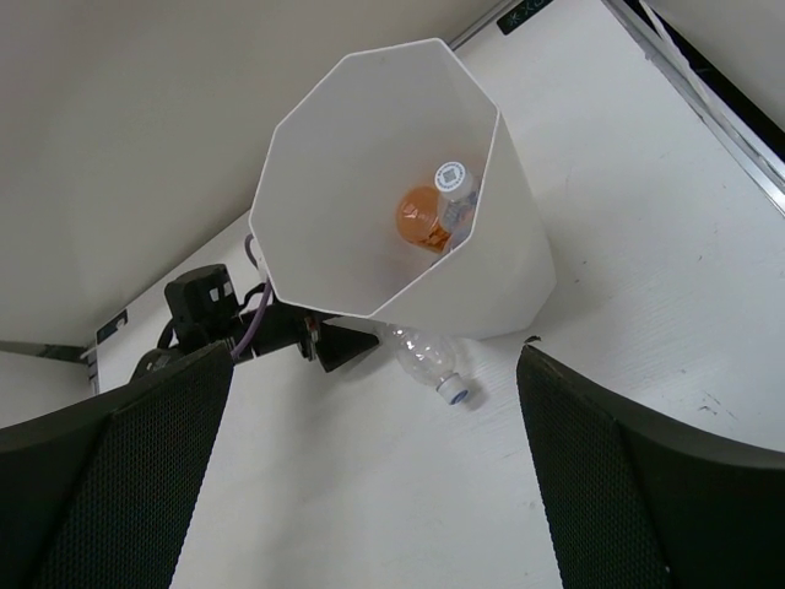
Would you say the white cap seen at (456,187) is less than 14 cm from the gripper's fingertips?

no

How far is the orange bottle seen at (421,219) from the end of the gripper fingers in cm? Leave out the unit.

38.7

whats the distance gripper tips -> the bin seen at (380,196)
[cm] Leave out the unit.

38.6

